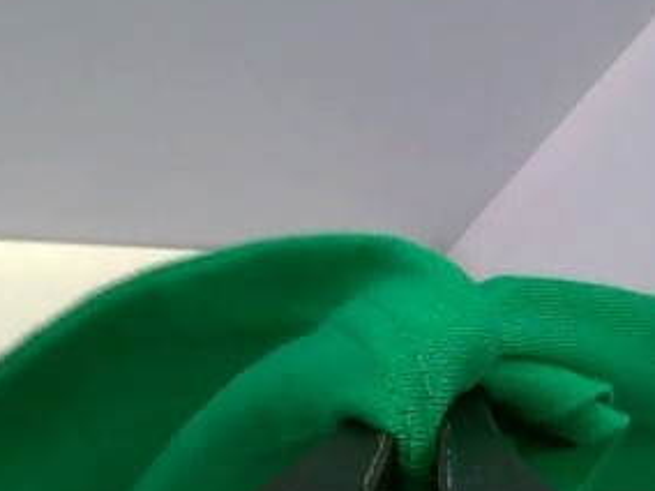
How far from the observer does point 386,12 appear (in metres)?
0.824

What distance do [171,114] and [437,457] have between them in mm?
756

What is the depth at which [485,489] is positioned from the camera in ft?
0.291

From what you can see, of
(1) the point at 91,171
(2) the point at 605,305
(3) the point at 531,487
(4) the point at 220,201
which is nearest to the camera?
(3) the point at 531,487

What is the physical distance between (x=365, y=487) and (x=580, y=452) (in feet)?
0.180

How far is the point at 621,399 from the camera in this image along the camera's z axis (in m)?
0.139

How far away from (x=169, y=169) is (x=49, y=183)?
0.348ft

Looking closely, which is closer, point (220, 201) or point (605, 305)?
point (605, 305)

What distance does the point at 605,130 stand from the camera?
998 mm

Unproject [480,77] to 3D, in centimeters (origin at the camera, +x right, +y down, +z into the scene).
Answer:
(16.2, -17.7, 94.2)

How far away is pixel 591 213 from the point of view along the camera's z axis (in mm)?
1005

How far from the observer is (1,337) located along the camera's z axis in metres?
0.791

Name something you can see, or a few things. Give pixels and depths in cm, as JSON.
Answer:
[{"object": "t-shirt", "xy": [420, 344], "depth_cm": 12.9}]

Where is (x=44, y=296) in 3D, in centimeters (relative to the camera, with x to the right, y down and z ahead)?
(-24.6, 4.6, 84.2)

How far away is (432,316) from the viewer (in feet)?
0.447

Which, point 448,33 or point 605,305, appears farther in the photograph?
point 448,33

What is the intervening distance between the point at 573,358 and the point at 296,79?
0.735 m

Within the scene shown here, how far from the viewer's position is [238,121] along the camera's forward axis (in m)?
0.863
